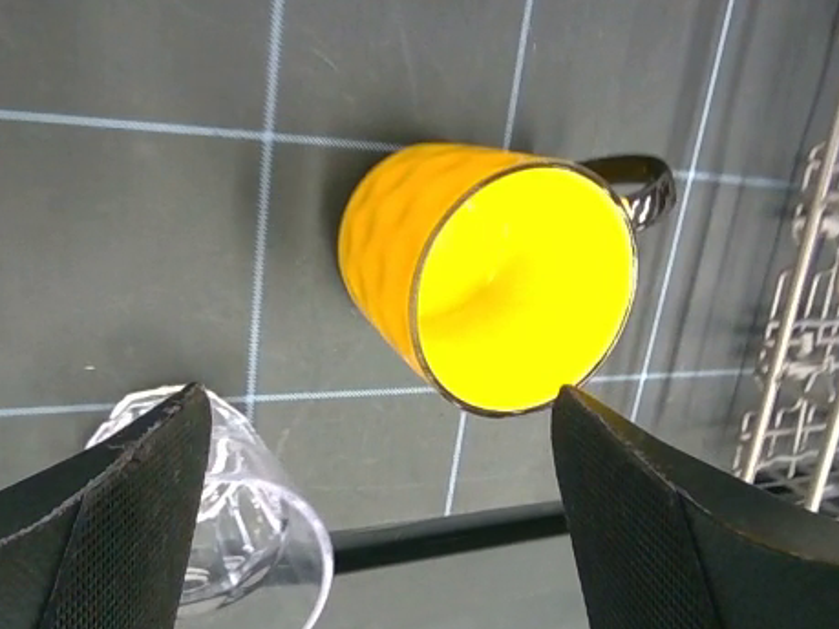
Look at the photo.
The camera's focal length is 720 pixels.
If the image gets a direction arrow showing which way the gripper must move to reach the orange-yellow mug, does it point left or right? right
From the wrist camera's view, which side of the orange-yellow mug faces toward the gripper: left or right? left
